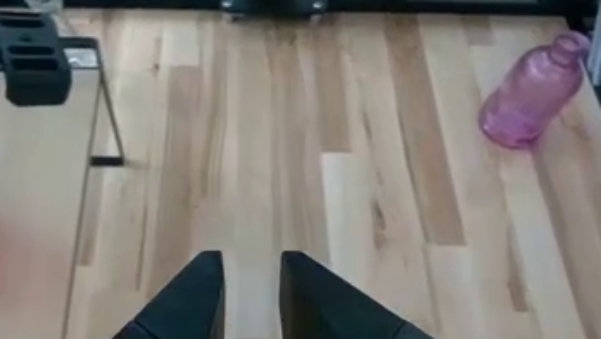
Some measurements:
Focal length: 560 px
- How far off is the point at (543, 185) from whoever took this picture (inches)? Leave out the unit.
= 24.3
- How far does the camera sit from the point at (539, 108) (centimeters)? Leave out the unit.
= 59.2
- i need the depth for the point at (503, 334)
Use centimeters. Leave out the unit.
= 52.9
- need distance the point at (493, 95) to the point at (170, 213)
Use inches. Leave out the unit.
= 14.2
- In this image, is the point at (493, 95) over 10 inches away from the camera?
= Yes.
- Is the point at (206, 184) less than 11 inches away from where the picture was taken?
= No.
